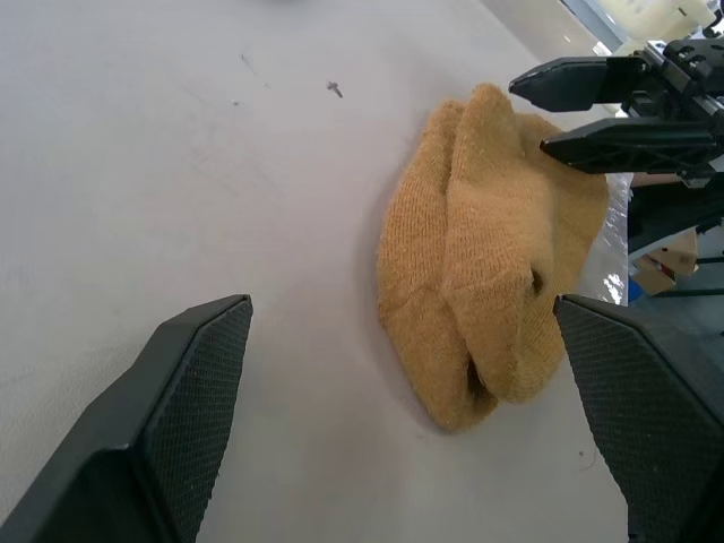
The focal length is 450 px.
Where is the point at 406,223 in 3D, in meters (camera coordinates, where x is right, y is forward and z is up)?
(0.014, 0.146, 0.017)

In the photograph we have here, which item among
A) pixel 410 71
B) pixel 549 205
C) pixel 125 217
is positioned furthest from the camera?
pixel 410 71

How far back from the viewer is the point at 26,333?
84mm

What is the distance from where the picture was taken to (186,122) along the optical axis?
0.132 meters

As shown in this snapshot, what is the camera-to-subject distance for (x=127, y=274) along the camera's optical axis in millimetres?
101

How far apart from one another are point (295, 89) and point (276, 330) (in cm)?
10.2

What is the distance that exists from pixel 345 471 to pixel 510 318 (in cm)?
6.0

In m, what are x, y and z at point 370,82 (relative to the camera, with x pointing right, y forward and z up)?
(0.004, 0.203, 0.088)

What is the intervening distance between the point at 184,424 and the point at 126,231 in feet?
0.194

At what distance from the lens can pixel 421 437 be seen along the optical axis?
0.121 m

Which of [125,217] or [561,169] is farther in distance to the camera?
[561,169]

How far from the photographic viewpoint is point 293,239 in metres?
0.132

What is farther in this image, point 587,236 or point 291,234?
point 587,236

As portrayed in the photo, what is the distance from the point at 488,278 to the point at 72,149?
0.112 meters

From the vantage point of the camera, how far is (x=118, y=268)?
10.0cm

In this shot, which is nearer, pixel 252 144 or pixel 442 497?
pixel 442 497

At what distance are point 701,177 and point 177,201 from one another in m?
0.231

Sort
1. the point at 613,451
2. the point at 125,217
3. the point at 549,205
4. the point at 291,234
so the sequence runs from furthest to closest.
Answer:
the point at 549,205 > the point at 291,234 > the point at 125,217 > the point at 613,451

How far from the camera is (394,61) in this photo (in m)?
0.226

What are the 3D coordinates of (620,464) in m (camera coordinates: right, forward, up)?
(0.045, 0.077, -0.033)

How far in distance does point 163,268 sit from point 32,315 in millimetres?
28

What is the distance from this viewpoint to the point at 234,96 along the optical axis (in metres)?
0.149

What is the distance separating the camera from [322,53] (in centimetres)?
19.3
